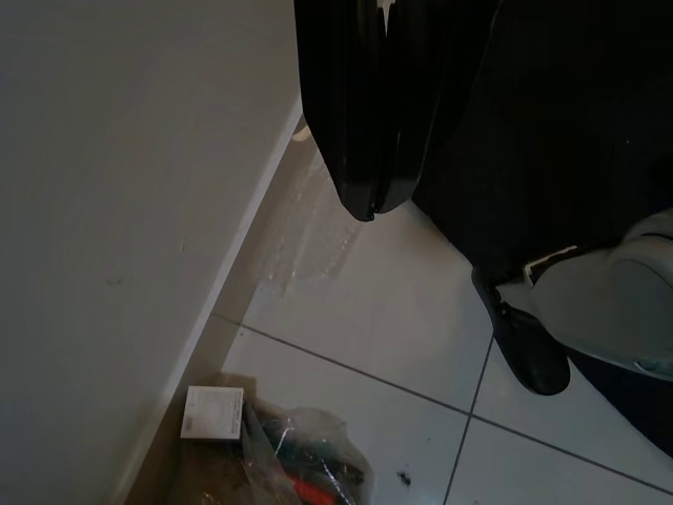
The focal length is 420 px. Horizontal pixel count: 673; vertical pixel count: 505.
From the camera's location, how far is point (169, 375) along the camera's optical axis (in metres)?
0.556

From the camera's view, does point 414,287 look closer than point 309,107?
No

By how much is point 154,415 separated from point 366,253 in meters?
0.387

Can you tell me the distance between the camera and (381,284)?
25.74 inches

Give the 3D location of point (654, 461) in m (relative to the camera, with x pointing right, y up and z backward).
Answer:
(0.408, -0.261, -0.524)

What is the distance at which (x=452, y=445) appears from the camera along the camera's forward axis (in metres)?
0.570

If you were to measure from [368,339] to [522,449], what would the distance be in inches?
10.14

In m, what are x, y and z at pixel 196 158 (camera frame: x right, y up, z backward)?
(-0.164, 0.117, -0.474)

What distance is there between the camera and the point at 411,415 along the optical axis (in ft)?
1.938

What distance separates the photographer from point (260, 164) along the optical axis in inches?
24.01

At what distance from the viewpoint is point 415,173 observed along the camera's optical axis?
0.262ft

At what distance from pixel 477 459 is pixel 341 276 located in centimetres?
32.9

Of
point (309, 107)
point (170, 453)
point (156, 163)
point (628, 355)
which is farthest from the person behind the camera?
point (170, 453)

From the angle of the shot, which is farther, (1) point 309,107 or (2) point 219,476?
(2) point 219,476

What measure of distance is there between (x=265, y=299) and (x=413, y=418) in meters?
0.294

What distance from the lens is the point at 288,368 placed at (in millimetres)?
641

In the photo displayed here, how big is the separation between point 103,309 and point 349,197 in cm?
41.1

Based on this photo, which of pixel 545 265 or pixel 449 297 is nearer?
pixel 545 265

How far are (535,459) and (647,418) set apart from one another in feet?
0.499

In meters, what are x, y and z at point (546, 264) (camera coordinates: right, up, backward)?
(0.202, -0.005, -0.397)

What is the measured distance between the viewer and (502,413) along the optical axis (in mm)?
572

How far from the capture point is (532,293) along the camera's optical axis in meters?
0.402

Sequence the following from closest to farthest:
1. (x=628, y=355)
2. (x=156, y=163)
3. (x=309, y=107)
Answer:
(x=309, y=107)
(x=628, y=355)
(x=156, y=163)
